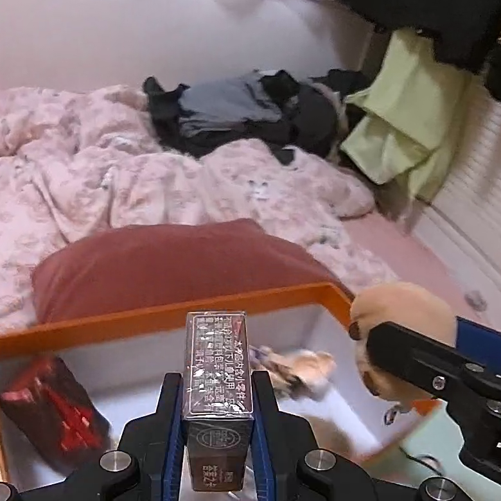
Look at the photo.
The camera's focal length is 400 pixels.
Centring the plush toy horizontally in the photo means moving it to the left.
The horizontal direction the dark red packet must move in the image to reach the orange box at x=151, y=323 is right.
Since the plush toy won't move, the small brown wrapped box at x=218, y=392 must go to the right in the image to meet it.
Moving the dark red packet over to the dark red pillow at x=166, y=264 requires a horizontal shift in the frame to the right.
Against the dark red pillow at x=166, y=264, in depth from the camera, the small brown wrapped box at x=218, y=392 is closer.
